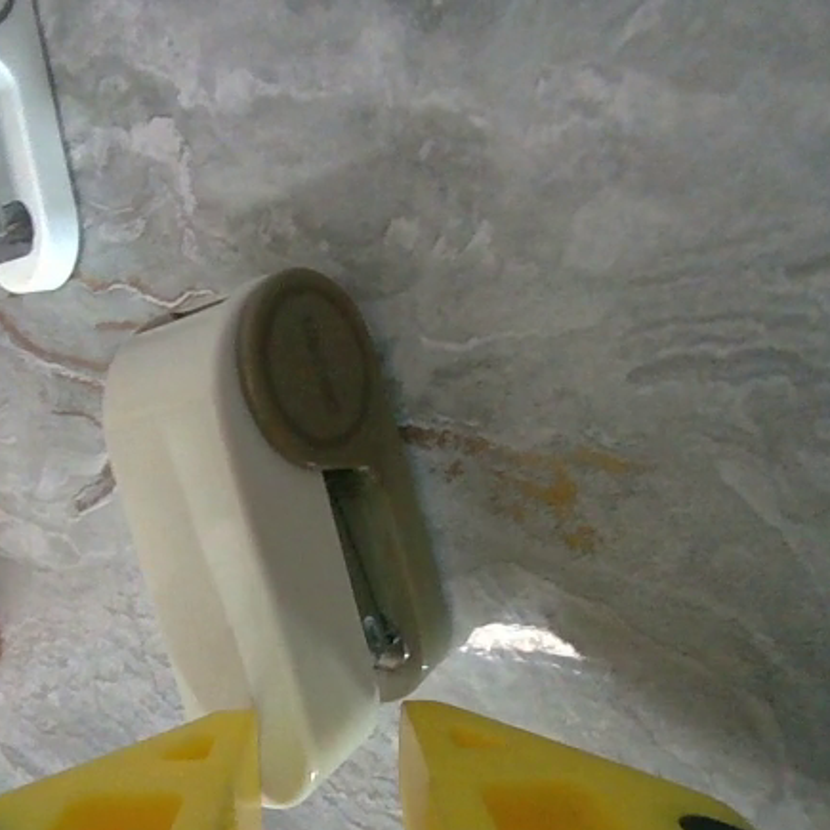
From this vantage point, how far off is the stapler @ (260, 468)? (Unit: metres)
0.086 metres

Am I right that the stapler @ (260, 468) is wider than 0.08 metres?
No

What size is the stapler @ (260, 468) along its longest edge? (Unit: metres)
0.059 metres

